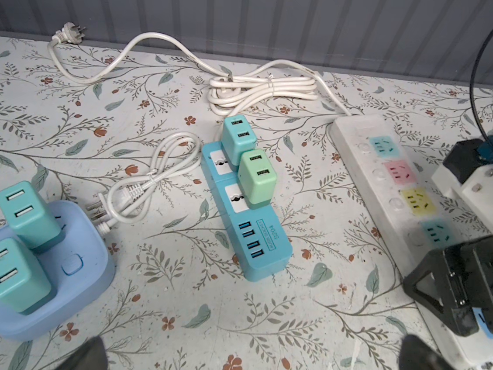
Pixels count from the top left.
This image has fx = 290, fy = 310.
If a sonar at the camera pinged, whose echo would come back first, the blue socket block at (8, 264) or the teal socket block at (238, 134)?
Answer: the blue socket block
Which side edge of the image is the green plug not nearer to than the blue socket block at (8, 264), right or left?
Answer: left
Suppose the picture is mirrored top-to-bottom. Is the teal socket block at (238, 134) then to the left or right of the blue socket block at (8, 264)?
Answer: right
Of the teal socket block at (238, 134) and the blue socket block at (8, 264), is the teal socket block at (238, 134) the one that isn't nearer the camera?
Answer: yes
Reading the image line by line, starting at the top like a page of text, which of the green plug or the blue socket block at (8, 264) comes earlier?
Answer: the green plug
